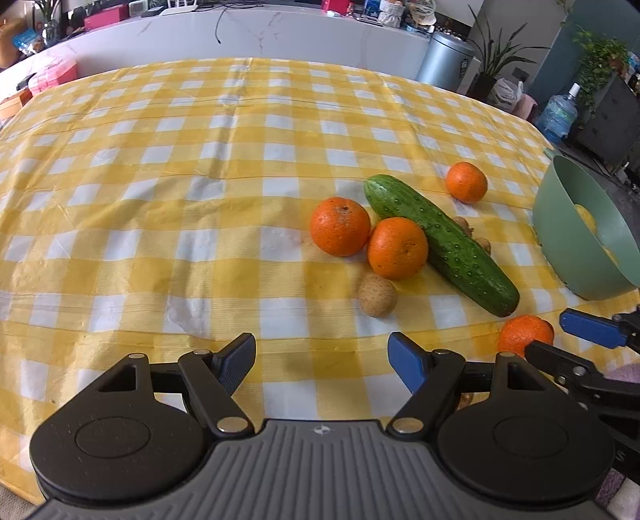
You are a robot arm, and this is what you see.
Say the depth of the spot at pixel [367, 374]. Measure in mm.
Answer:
178 millimetres
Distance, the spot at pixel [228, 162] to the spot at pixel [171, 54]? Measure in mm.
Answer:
1538 millimetres
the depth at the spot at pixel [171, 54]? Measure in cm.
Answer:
114 centimetres
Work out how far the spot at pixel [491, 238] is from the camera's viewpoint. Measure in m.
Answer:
0.27 metres
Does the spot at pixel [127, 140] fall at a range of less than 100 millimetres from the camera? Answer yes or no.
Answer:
No
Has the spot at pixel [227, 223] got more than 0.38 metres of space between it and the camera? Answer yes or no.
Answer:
No
